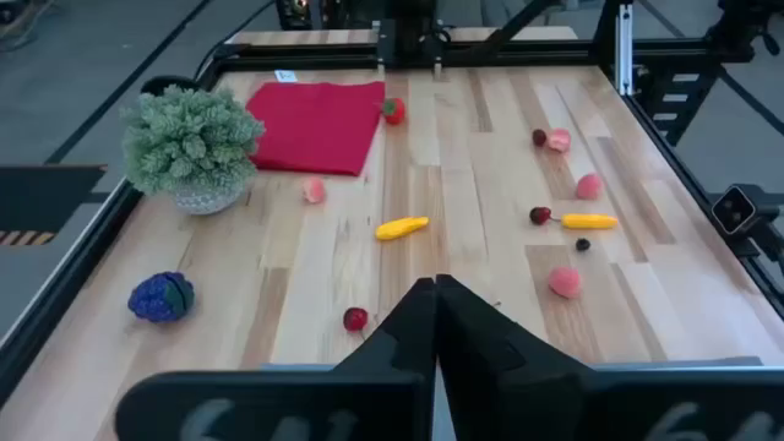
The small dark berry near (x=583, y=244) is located forty centimetres from the end effector's fingertips.
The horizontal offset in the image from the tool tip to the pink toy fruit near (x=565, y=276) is seventeen centimetres to the right.
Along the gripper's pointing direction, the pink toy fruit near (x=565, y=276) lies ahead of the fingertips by twenty-seven centimetres.
